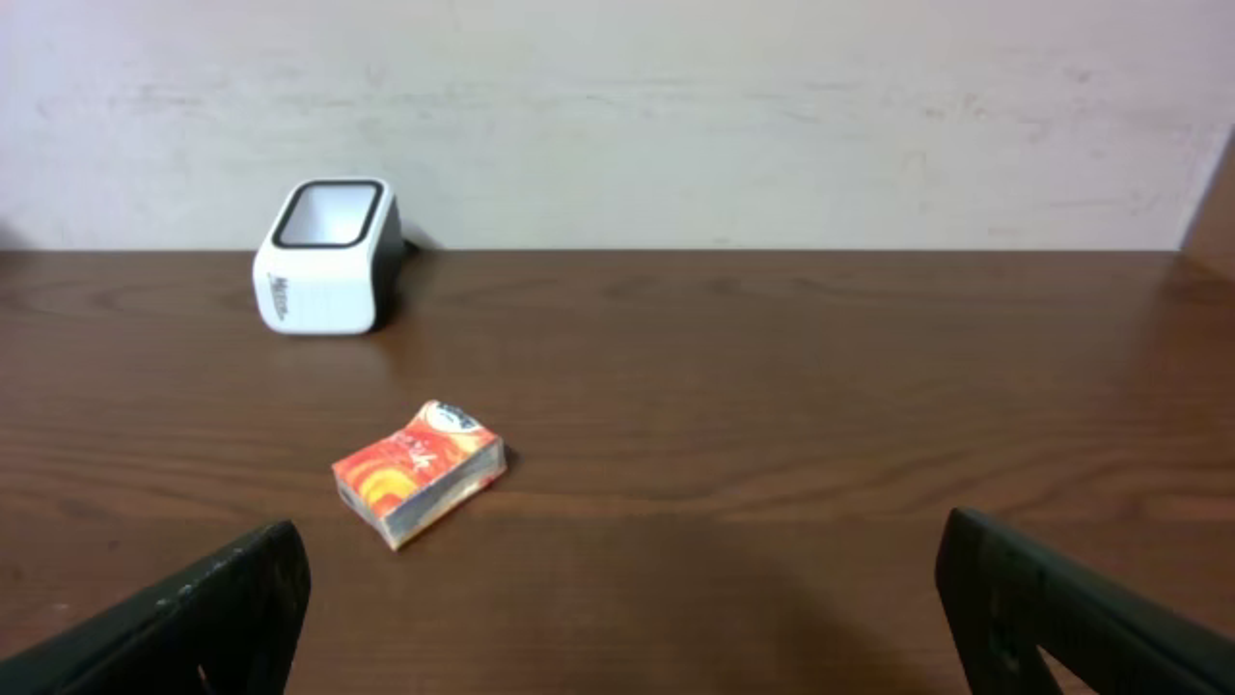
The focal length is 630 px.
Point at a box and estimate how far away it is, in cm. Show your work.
Position in the image: (417, 472)
Edges: (396, 432), (449, 508)
Apparent size = sqrt((449 - 396)**2 + (508 - 432)**2) = 93 px
Physical size ~ 4.7 cm
Distance from the camera = focal length * physical size / apparent size = 630 * 4.7 / 93 = 31.8 cm
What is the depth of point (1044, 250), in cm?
59.3
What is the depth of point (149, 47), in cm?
51.3
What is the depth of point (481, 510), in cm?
31.9
